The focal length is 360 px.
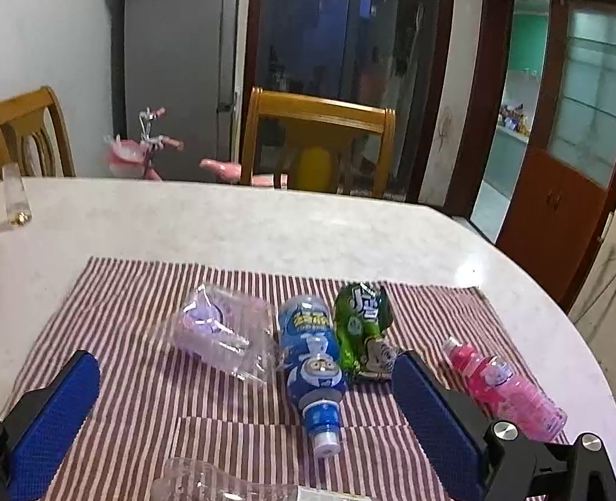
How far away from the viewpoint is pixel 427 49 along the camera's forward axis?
247.5 cm

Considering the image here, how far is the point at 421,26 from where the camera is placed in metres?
2.423

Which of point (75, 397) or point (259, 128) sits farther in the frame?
point (259, 128)

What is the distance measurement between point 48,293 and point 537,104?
2.590 m

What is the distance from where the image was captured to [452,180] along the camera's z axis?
293.7 cm

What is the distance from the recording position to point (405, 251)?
0.641 metres

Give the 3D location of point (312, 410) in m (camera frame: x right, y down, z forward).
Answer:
(0.008, 0.135, 0.286)

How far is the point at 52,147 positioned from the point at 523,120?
4.483 m

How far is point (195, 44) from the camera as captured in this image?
1525mm

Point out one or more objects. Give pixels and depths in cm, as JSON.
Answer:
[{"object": "blue bottle", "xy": [312, 370], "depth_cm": 30.7}, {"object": "table", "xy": [246, 218], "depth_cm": 64.7}, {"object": "green snack wrapper", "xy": [364, 329], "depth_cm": 37.1}, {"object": "crushed purple-tinted container", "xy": [223, 332], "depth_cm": 34.3}]

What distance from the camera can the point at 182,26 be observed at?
4.803 ft

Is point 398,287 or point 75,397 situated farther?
point 398,287

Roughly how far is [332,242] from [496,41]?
2.840 meters

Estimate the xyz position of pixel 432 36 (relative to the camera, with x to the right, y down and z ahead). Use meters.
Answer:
(1.058, -1.660, 2.395)

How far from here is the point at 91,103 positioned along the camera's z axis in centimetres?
139.1

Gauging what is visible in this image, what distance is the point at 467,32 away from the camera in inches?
91.08

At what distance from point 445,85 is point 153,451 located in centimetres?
300.2

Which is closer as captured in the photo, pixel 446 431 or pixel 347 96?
pixel 446 431
